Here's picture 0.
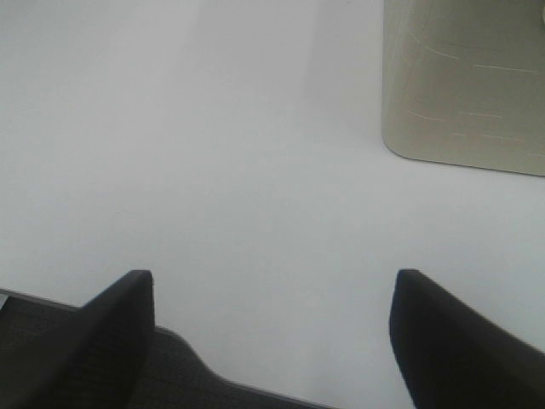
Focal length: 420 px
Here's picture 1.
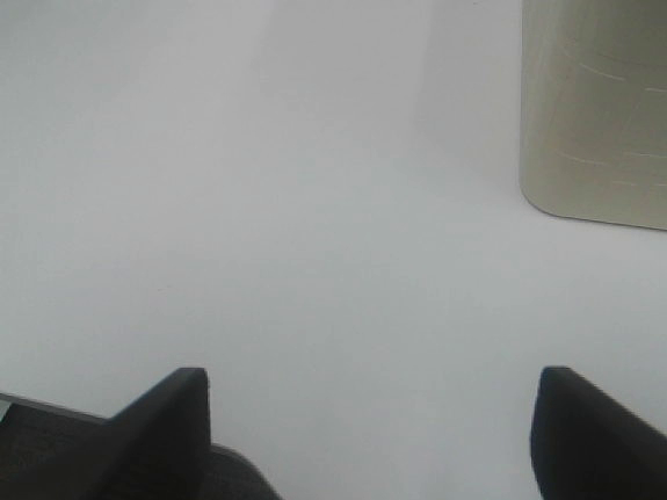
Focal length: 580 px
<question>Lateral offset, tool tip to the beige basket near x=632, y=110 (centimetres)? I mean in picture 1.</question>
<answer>right by 15 centimeters</answer>
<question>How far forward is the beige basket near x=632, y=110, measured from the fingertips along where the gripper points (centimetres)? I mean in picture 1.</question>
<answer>23 centimeters</answer>
